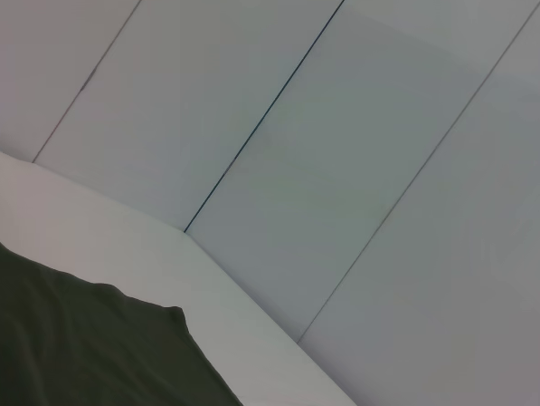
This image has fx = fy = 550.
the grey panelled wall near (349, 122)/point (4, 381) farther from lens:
The grey panelled wall near (349, 122)
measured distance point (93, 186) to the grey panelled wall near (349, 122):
532 millimeters
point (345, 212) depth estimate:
1091 millimeters
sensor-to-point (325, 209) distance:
1119 millimeters
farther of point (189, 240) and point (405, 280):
Point (189, 240)
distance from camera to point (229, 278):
1150 millimeters
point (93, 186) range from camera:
1078 millimeters
